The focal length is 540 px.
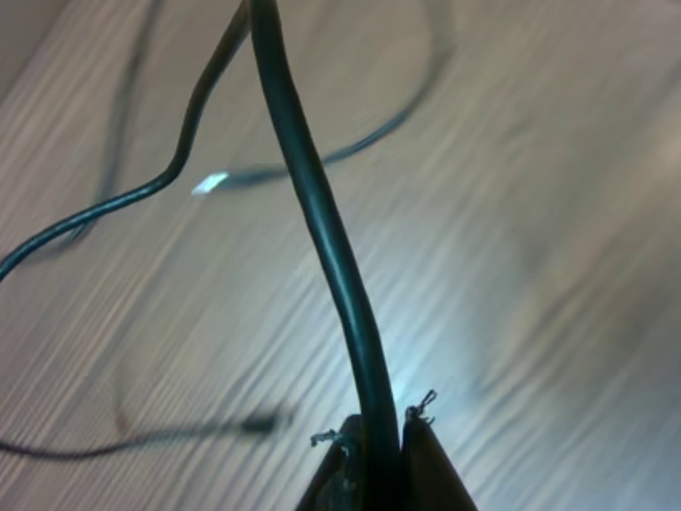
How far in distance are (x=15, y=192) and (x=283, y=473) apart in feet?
0.873

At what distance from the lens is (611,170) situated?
0.296m

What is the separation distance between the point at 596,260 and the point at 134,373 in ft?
0.963

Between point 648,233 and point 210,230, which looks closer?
point 648,233

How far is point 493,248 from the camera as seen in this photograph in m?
0.309

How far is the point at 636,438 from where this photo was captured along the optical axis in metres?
0.280

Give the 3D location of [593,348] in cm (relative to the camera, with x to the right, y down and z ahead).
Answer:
(14.2, 5.3, 29.0)

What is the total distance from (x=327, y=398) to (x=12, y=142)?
0.286m

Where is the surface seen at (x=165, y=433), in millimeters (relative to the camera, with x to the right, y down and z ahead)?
(-107, 111, 351)

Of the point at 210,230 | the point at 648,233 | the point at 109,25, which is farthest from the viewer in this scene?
the point at 109,25

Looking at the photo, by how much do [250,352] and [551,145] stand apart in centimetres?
22.1

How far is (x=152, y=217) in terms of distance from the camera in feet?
1.207

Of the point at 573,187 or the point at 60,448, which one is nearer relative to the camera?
the point at 573,187

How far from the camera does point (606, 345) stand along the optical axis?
288 mm

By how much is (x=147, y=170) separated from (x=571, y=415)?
1.003 ft

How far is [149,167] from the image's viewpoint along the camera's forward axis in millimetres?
372

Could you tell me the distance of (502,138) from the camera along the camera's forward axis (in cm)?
31.4

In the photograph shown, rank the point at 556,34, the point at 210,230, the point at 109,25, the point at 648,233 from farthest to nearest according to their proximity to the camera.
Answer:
1. the point at 109,25
2. the point at 210,230
3. the point at 556,34
4. the point at 648,233

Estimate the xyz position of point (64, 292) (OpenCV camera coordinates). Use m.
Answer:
(-0.182, 0.024, 0.379)

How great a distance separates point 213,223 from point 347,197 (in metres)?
0.089

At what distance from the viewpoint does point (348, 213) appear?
0.334 meters

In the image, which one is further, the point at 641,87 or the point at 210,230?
the point at 210,230

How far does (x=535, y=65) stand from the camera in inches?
12.30
